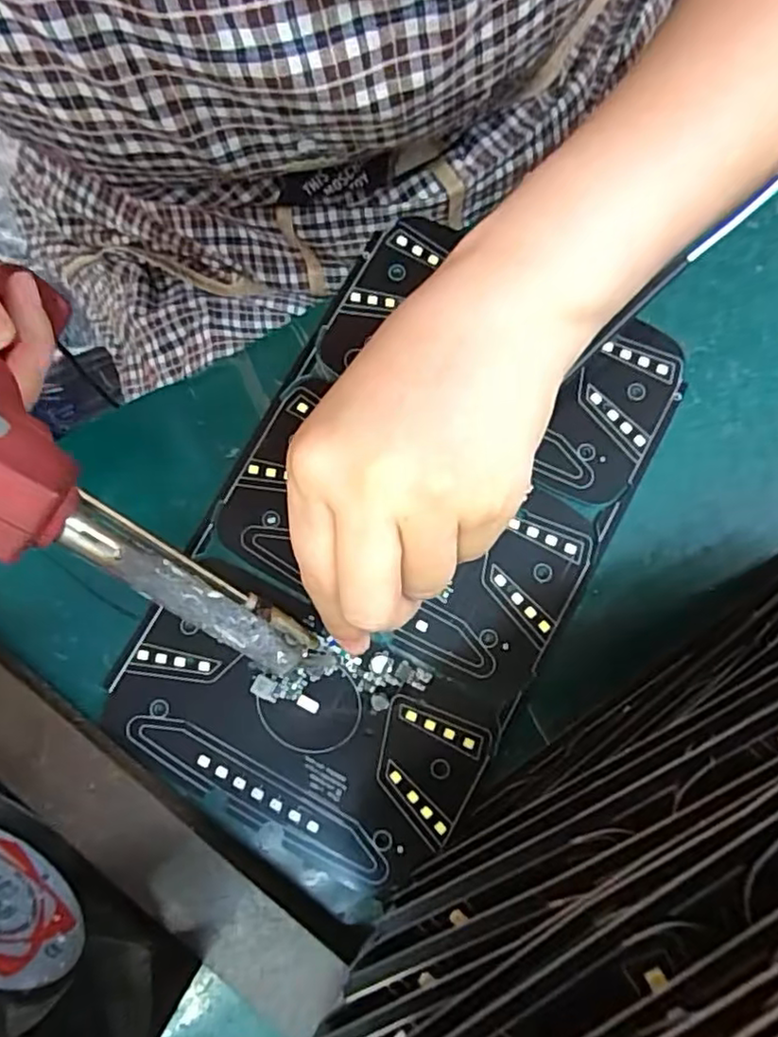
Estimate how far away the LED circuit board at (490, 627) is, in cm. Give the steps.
Edges: (643, 325), (315, 899)
True size ≈ 24.7 cm
Apparent size = √((643 − 315)² + (899 − 325)²) = 661 px
Focal length ≈ 650 px
Distance from the camera = focal length × true size ÷ apparent size = 650 × 24.7 ÷ 661 = 24.3 cm
